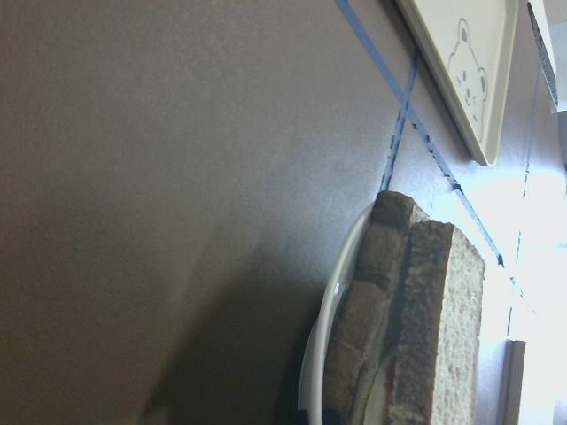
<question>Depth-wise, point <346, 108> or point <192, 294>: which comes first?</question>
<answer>Point <192, 294></answer>
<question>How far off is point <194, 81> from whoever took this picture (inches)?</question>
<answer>6.0 in</answer>
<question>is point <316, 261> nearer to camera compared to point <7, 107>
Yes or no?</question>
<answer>No</answer>
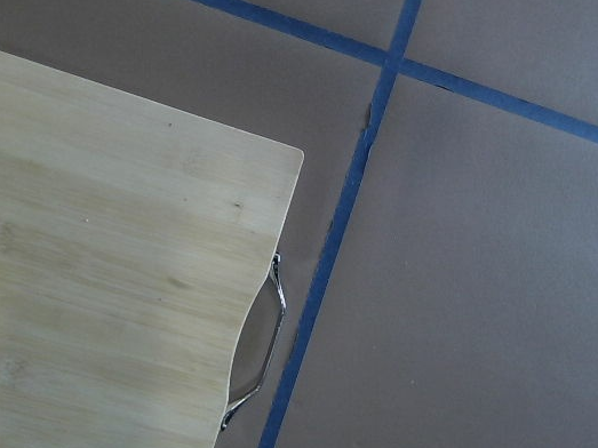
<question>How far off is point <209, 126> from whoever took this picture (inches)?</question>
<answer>12.4 in</answer>
